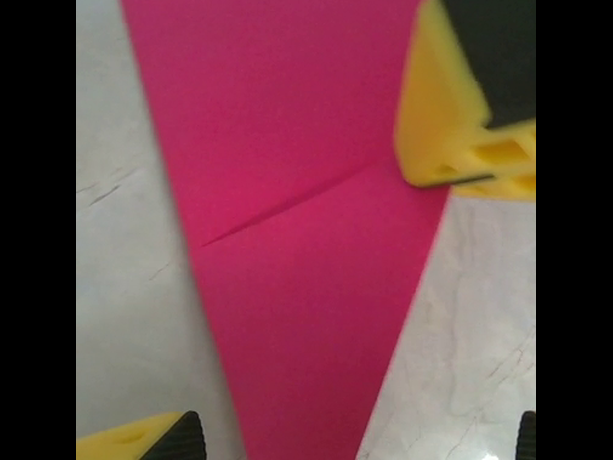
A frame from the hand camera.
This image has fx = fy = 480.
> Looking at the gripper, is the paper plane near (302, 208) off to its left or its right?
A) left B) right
A
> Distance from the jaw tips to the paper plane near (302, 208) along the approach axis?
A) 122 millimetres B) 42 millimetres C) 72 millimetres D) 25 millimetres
C
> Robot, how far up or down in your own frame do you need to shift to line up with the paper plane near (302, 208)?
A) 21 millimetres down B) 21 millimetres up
B
